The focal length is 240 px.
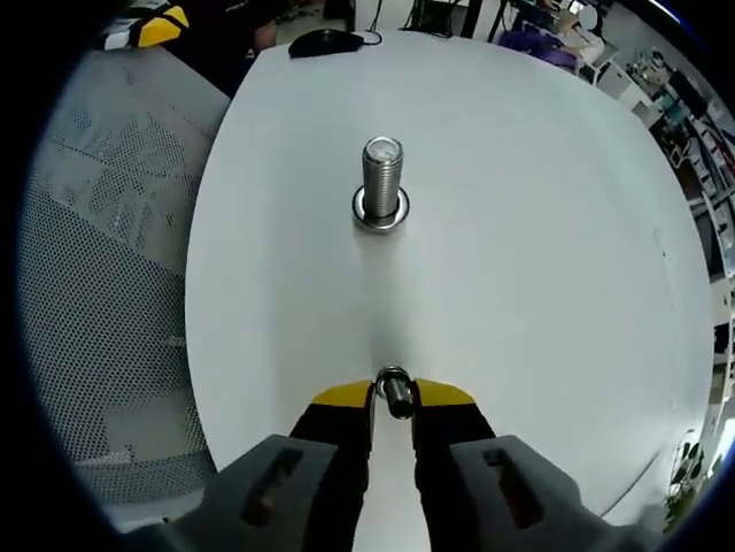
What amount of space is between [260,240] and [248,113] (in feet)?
0.574

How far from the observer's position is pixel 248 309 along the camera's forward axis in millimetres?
146

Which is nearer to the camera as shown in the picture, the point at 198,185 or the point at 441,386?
the point at 441,386

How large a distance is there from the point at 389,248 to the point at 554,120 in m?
0.311

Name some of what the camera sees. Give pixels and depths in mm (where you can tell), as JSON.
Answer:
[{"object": "threaded stud", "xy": [381, 182], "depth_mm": 115}, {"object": "white tabletop", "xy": [540, 230], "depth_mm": 170}, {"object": "washer", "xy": [395, 389]}]

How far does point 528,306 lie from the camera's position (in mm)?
153

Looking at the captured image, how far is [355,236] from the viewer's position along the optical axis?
161 mm

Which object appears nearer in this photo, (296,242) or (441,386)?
(441,386)

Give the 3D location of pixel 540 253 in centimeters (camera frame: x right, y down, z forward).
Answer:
(12.6, -1.7, 16.5)

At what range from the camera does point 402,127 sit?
0.191 m

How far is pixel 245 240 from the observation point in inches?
6.23

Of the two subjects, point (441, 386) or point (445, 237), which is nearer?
point (441, 386)

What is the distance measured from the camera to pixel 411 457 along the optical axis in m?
0.125

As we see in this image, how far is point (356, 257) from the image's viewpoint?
0.518ft

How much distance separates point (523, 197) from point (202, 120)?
1.185 ft

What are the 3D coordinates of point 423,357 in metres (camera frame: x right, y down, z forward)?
(0.025, 0.051, 0.143)

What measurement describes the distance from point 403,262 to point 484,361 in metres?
0.085

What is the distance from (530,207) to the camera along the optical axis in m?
0.175
